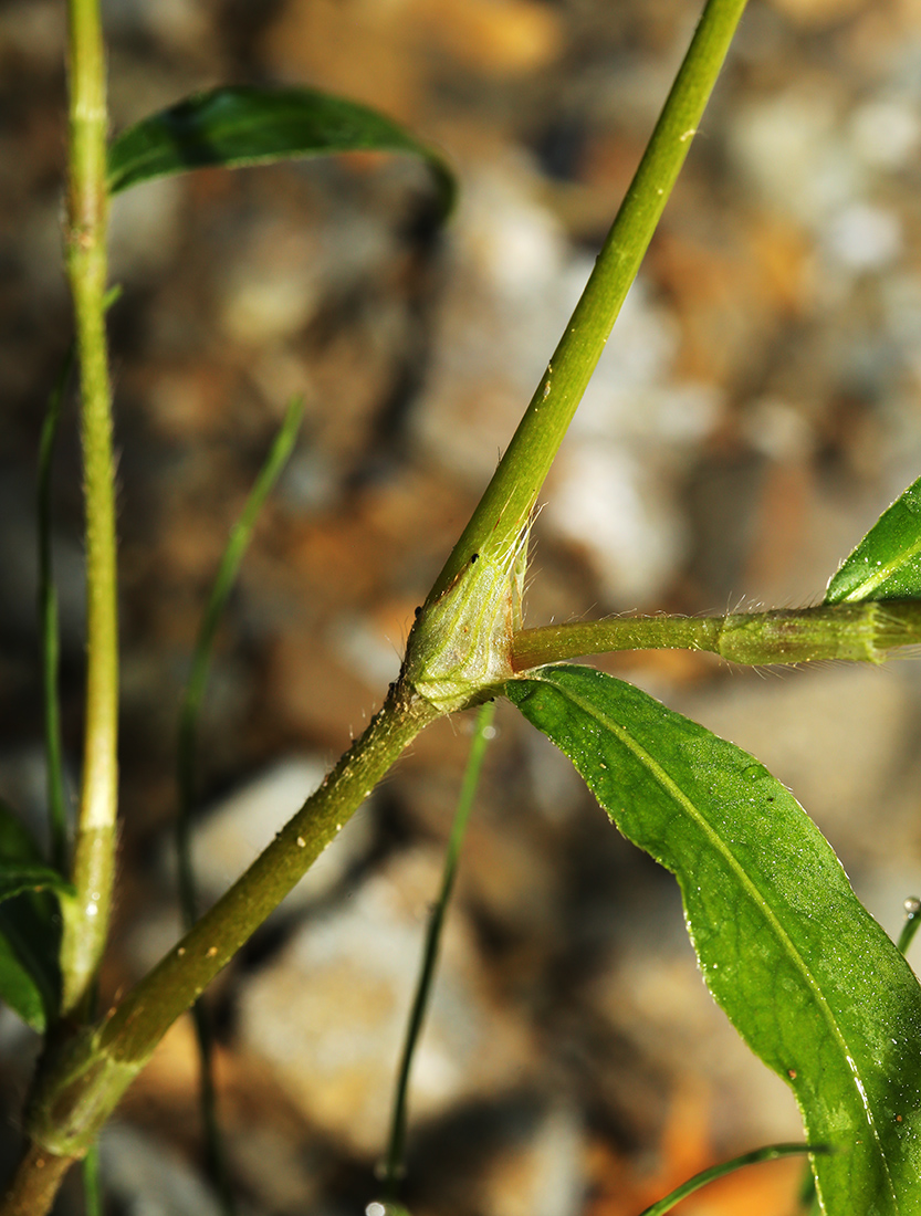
Q1. Which sits in front relative to the camera, the narrow grass blade seen at x=431, y=952 or the membranous sheath at node seen at x=469, y=630?
A1. membranous sheath at node

